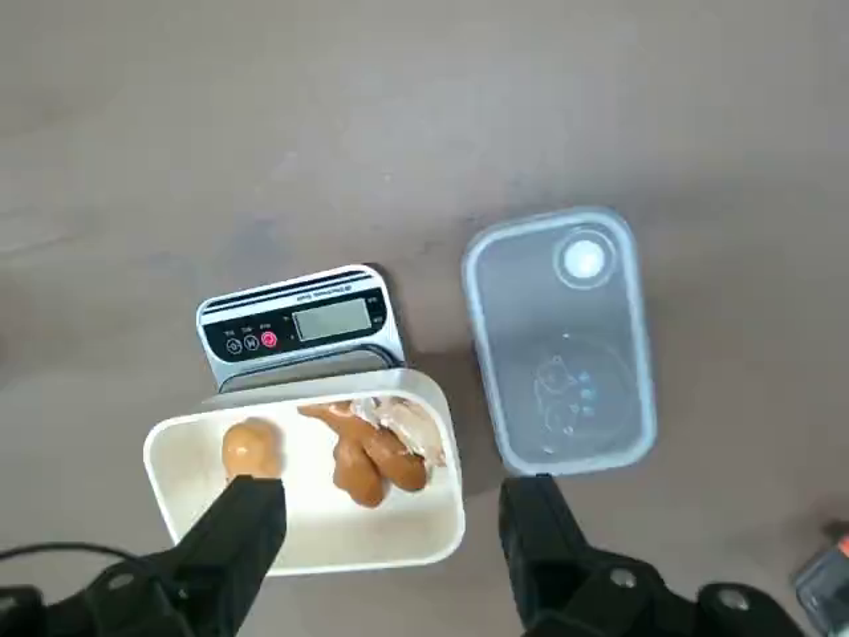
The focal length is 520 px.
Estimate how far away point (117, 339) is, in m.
0.408
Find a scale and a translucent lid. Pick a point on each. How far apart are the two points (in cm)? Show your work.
Scale: at (323, 324), depth ≈ 36.4 cm
Translucent lid: at (549, 279), depth ≈ 35.2 cm
Difference in the image plane ≈ 16.1 cm
Depth difference = 36.4 − 35.2 = 1.2 cm
Distance = √(difference in the image plane² + depth difference²) = √(16.1² + 1.2²) = 16.1 cm
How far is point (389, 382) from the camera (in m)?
0.302
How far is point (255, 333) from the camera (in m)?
0.372
